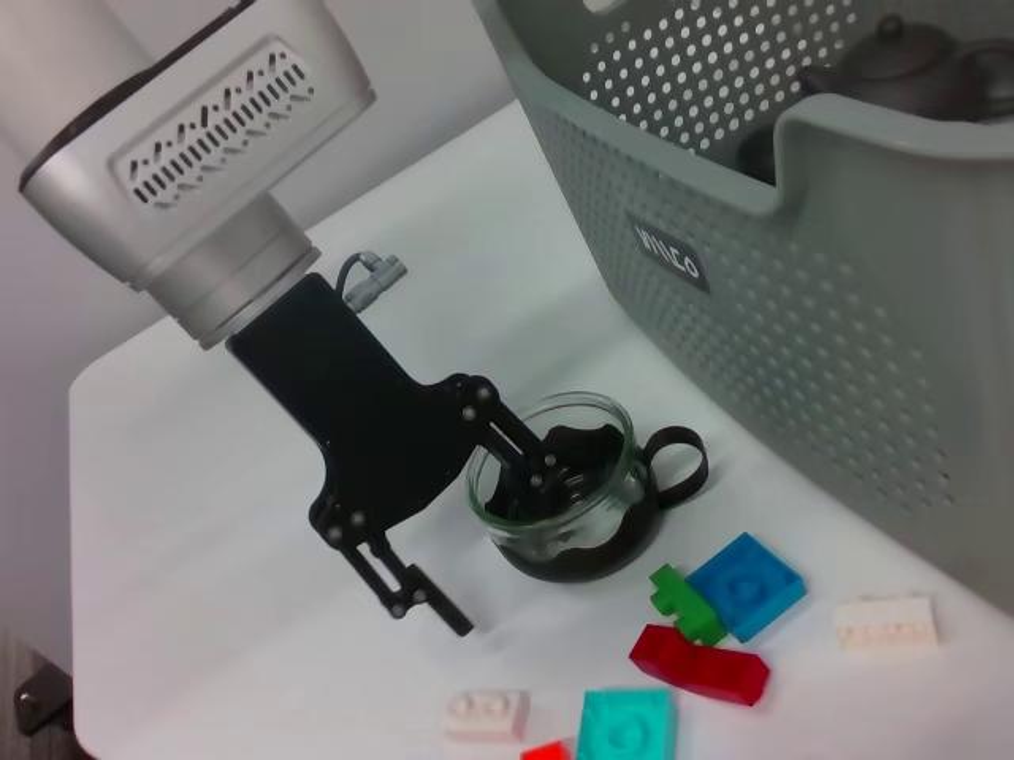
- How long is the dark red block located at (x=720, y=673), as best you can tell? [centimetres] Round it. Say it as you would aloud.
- five centimetres
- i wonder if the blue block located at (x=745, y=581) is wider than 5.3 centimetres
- no
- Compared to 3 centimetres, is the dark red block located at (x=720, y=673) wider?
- no
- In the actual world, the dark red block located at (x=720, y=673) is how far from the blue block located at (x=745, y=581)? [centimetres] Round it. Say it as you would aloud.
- four centimetres
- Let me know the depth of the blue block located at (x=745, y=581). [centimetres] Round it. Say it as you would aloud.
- thirty-five centimetres
